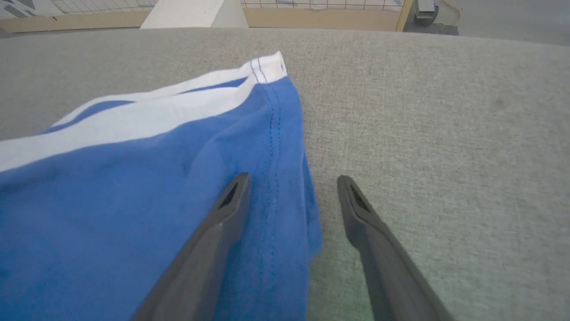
Prompt: Nearer to camera: point 51,52, or point 496,109?
Response: point 496,109

Prompt: Point 317,268 and point 380,255: which of them is farther from the lens?
Response: point 317,268

Prompt: Need depth of point 335,194 from the camera. Use inches.
Response: 4.5

